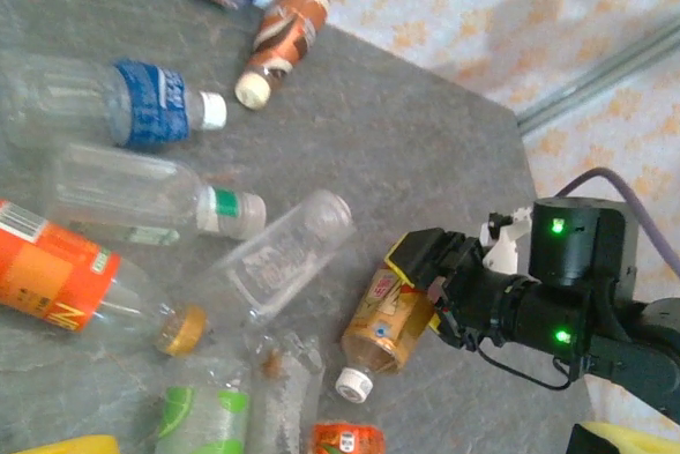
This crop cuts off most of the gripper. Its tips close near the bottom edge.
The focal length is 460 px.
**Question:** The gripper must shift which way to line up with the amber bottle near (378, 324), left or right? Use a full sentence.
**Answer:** The amber bottle near (378, 324) is positioned to the gripper's right.

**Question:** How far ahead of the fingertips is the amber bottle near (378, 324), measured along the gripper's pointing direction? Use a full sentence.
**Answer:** Looking down the gripper's axis, the fingertips are behind the amber bottle near (378, 324) by 28.8 cm.

